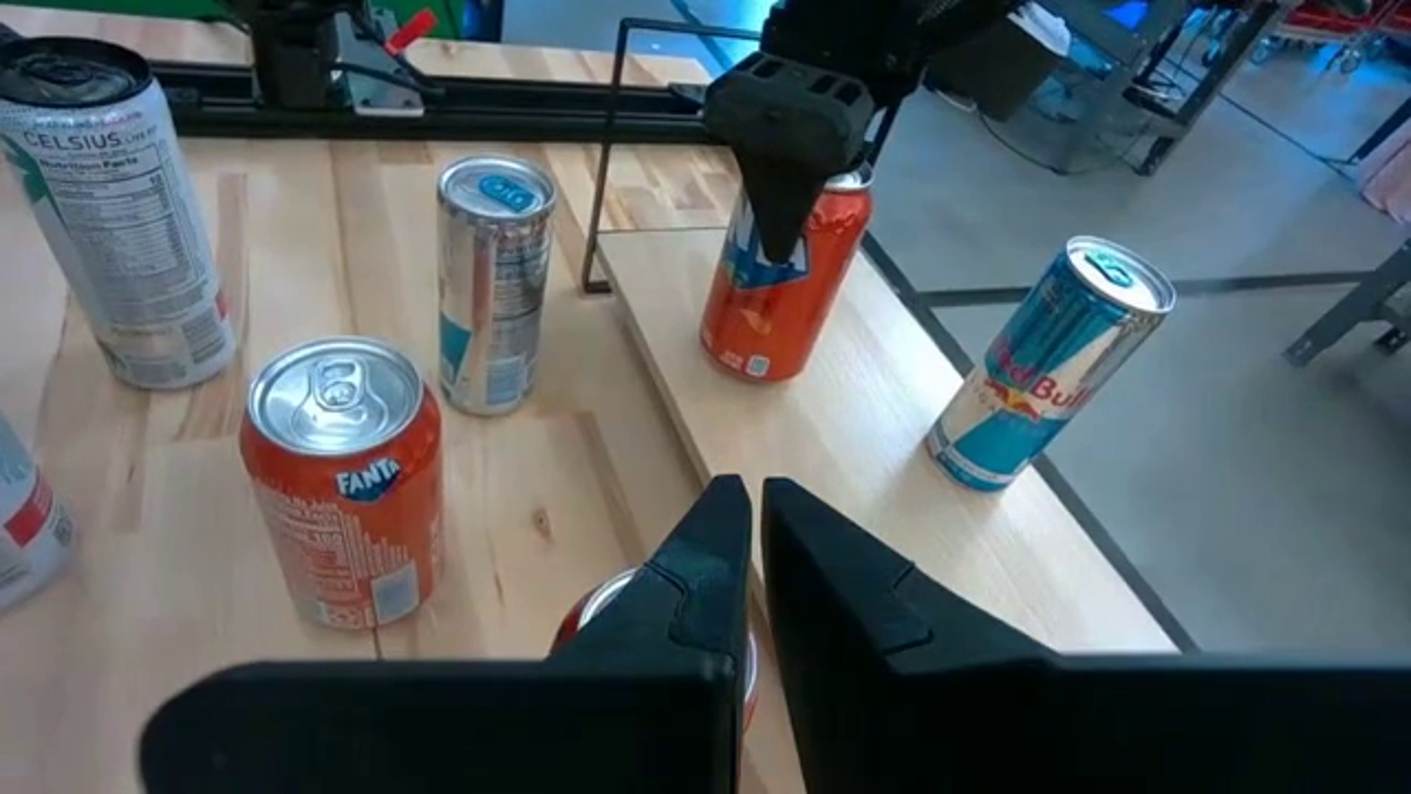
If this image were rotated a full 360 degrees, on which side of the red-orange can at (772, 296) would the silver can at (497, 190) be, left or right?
left
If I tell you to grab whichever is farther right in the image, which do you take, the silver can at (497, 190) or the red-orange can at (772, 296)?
the red-orange can
